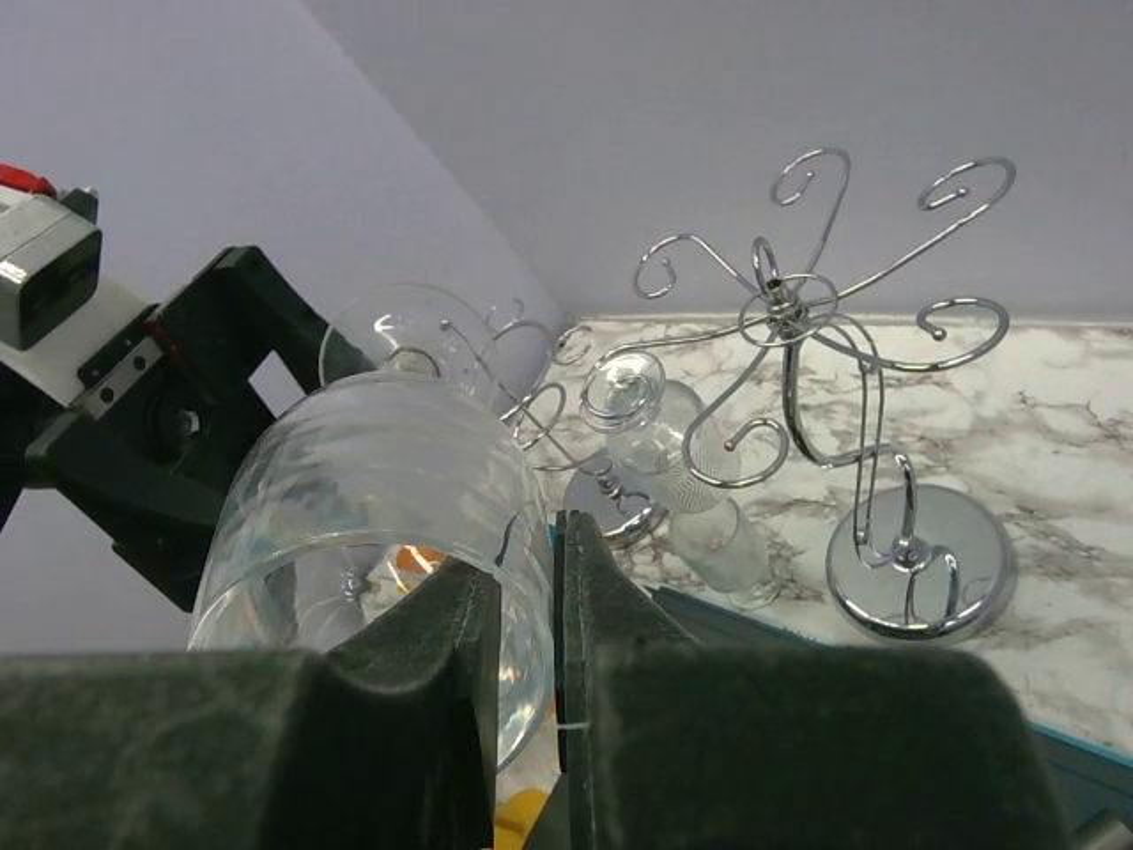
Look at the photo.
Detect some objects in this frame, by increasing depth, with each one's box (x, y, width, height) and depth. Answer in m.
clear glass bottle: [189, 372, 365, 395]; 0.128 m
clear glass bottle: [581, 352, 157, 162]; 0.405 m

